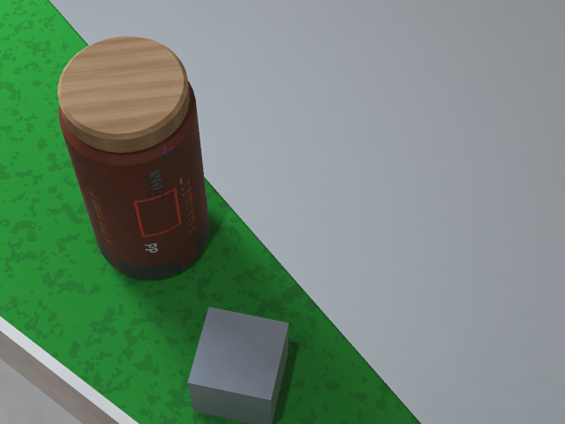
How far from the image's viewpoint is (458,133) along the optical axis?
4.912ft

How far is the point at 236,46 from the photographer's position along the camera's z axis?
157.9 cm

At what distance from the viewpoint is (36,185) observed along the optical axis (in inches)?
24.98

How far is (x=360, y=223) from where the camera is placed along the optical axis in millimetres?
1417

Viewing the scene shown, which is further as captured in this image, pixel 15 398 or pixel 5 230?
pixel 5 230

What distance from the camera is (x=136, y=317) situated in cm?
58.9

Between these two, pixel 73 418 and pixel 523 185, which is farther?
pixel 523 185

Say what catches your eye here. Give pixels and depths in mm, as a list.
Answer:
- jar (136, 154): 489 mm

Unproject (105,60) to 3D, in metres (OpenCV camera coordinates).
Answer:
(-0.088, -0.075, 0.497)

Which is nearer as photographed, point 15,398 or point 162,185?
point 162,185

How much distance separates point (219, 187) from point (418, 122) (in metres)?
0.32

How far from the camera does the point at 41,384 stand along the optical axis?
1.787 ft

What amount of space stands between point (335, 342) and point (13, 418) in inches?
7.33

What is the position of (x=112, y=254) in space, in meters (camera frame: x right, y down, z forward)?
(-0.099, 0.025, 0.583)

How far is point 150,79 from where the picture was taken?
0.49m

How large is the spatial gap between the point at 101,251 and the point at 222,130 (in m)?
0.91

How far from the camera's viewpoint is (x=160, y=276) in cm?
59.4

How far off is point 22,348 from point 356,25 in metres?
1.19
